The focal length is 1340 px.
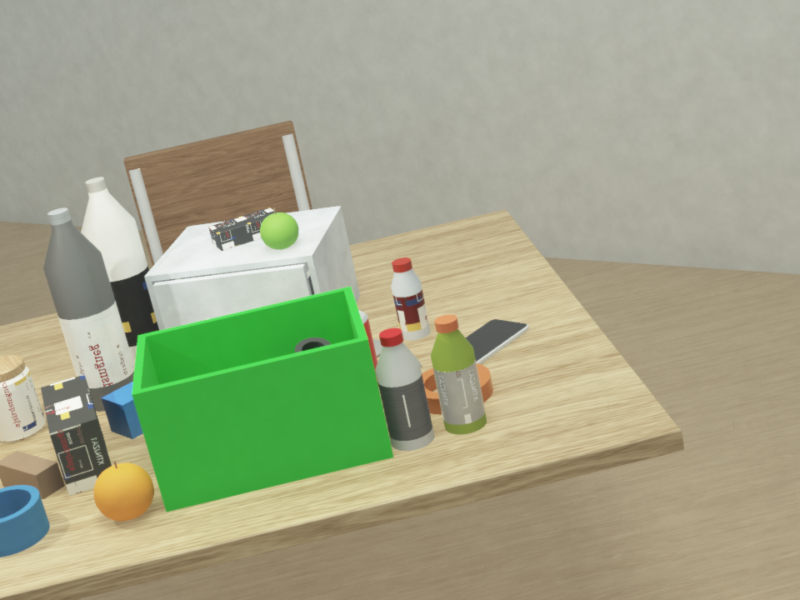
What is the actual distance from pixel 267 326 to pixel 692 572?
125.5 centimetres

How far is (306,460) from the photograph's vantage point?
1718 millimetres

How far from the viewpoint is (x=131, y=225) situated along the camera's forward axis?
83.44 inches

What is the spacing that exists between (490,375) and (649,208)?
7.990 ft

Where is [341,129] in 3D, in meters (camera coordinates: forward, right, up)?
(4.778, -0.210, 0.609)

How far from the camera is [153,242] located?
3.300m

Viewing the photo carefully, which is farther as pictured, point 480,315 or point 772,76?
point 772,76

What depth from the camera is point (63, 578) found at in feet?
5.282

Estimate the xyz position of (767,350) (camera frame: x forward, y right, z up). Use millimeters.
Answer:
(3538, 973, -133)

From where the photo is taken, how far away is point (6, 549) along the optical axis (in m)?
1.684

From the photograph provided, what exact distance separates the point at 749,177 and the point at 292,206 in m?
1.426

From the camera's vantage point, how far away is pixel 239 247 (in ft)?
6.997

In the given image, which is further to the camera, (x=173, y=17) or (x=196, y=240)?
(x=173, y=17)

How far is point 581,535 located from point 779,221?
145.8 centimetres

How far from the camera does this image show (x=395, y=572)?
290.0 centimetres

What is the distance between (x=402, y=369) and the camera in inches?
67.08

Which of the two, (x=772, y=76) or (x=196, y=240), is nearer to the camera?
(x=196, y=240)
